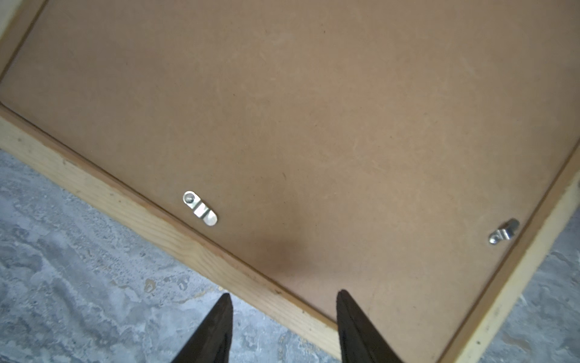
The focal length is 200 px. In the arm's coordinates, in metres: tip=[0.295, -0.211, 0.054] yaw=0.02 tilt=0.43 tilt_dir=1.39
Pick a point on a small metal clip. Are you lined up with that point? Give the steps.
Small metal clip: at (202, 210)
Going straight down, the gripper lands at: (277, 268)
Gap right in the picture ≈ -0.046 m
Gap up in the picture ≈ 0.036 m
Picture right, in the arm's axes = (cos(yaw), sin(yaw)) = (cos(0.02), sin(0.02)) = (1.000, 0.020)
Picture up, in the arm's axes = (-sin(yaw), cos(yaw)) = (-0.020, 1.000)
Move = gap right × picture right + gap up × picture up = -0.046 × (1.000, 0.020) + 0.036 × (-0.020, 1.000) = (-0.047, 0.035) m
Goal = tip + move = (0.295, -0.211) + (-0.047, 0.035) = (0.248, -0.176) m
Length of the move = √((-0.047)² + 0.035²) = 0.059 m
Lined up (within 0.02 m)? 0.059 ≥ 0.02, so no
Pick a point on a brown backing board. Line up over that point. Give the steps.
Brown backing board: at (462, 251)
Going straight down, the gripper lands at: (277, 268)
Gap right in the picture ≈ 0.124 m
Gap up in the picture ≈ 0.009 m
Picture right, in the arm's axes = (cos(yaw), sin(yaw)) = (cos(0.02), sin(0.02)) = (1.000, 0.020)
Picture up, in the arm's axes = (-sin(yaw), cos(yaw)) = (-0.020, 1.000)
Move = gap right × picture right + gap up × picture up = 0.124 × (1.000, 0.020) + 0.009 × (-0.020, 1.000) = (0.124, 0.011) m
Goal = tip + move = (0.295, -0.211) + (0.124, 0.011) = (0.419, -0.200) m
Length of the move = √(0.124² + 0.011²) = 0.124 m
Already lined up (within 0.02 m)? 0.124 ≥ 0.02, so no
